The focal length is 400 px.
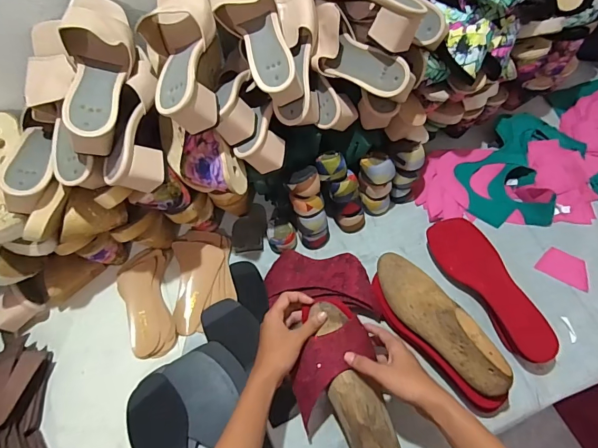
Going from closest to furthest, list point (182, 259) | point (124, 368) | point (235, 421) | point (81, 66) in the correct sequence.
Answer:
point (235, 421), point (81, 66), point (124, 368), point (182, 259)

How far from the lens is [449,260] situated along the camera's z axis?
0.653 meters

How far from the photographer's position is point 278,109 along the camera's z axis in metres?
0.569

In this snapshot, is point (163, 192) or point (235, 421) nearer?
point (235, 421)

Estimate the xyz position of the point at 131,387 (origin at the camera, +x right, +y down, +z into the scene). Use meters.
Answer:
(-0.249, 0.241, 0.624)

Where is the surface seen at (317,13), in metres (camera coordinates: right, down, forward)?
(0.027, -0.311, 0.568)

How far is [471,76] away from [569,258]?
350 mm

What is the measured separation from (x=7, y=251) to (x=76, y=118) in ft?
0.886

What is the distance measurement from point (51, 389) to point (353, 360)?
0.469m

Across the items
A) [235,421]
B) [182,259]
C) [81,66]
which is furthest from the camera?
[182,259]

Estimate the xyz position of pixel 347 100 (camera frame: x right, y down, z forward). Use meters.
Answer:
(0.081, -0.204, 0.643)

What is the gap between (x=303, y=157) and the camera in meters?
0.665

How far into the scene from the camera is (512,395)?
1.905 ft

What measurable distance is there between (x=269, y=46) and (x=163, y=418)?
53.6cm

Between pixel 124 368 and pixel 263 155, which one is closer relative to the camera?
pixel 263 155

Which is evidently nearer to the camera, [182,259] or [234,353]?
[234,353]

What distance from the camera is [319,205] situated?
2.153ft

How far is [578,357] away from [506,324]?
0.125 m

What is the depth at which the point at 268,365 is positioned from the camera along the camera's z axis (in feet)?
1.677

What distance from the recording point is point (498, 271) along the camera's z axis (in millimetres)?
629

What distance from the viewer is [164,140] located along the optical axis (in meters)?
0.617

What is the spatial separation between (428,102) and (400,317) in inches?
13.70

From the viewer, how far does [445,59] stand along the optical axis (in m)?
0.604
